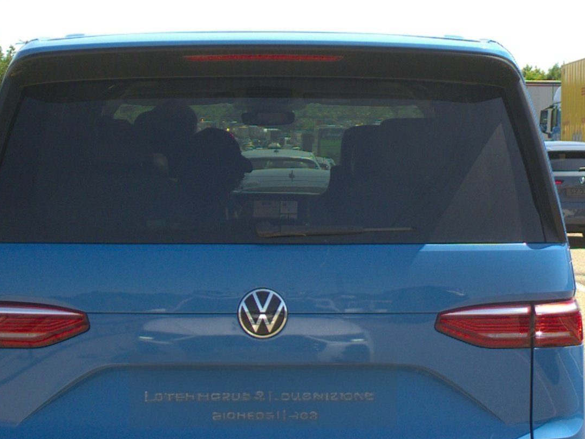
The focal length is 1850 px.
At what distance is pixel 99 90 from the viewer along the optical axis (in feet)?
16.2

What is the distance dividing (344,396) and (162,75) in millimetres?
966

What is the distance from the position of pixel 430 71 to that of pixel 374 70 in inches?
6.1

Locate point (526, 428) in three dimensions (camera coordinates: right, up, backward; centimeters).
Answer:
(61, -54, -485)

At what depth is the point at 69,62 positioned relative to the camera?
4874 mm

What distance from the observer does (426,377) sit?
4.78m

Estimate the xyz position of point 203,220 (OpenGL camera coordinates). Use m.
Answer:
(-0.23, 0.00, -4.83)

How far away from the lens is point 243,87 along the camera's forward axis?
4.91 meters

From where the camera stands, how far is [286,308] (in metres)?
4.82

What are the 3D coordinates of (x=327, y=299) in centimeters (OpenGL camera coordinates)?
(9, -21, -484)

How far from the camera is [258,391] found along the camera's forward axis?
4.88 m

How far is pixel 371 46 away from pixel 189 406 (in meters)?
1.23

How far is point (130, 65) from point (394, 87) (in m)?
0.71

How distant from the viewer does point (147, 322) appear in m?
4.81

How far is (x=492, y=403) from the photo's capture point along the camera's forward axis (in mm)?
4857

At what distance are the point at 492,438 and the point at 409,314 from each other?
1.30 ft

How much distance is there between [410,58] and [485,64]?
198mm

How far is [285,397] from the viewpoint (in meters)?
4.85
